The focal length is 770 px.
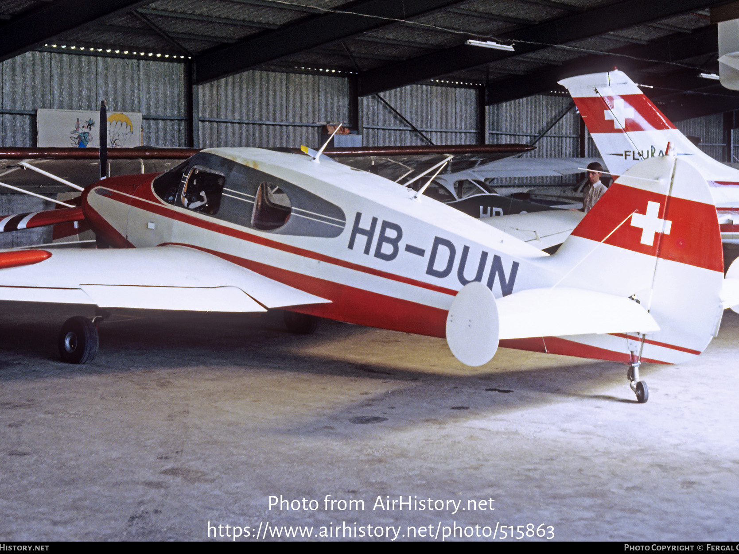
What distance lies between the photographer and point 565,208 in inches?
643

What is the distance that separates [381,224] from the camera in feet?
19.8

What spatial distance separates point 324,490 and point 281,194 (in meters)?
3.45

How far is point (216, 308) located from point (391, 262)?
149 cm

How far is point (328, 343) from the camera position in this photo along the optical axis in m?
7.99

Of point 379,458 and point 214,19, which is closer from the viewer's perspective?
point 379,458

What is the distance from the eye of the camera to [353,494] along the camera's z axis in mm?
3851

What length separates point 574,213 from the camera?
10871 mm

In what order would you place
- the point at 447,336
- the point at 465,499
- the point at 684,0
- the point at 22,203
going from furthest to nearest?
1. the point at 22,203
2. the point at 684,0
3. the point at 447,336
4. the point at 465,499

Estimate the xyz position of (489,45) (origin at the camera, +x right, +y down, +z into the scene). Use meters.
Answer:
(2.24, -4.32, 14.29)

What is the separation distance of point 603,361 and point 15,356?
18.0 ft

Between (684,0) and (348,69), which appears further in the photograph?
(348,69)

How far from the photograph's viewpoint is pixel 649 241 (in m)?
5.08

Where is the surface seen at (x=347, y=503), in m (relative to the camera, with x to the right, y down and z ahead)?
(-0.11, 1.10, 3.73)

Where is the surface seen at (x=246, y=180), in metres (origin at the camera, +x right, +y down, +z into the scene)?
(-1.11, -0.87, 6.98)

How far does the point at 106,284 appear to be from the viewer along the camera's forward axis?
622 centimetres

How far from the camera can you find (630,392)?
19.3 ft

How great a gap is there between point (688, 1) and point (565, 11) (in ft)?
9.92

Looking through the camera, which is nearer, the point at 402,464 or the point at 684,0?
the point at 402,464

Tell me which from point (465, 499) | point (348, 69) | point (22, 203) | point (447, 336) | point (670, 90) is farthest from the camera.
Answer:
point (670, 90)

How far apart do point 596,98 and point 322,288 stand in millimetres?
6469

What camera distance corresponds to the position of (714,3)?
14.2 metres

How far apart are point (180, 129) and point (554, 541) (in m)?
17.6
